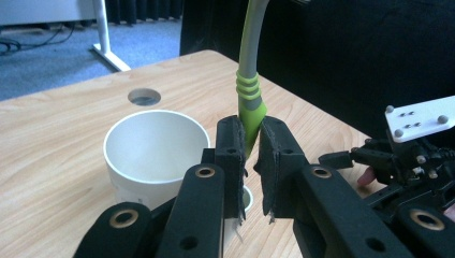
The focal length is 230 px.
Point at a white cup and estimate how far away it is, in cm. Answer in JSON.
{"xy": [157, 141], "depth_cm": 21.0}
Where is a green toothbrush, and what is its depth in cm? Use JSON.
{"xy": [251, 106], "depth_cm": 10.0}
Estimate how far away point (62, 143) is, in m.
0.270
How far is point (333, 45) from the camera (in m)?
1.077
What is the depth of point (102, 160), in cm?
26.5
